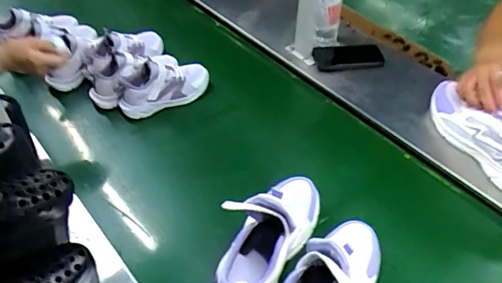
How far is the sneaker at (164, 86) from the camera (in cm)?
100.4
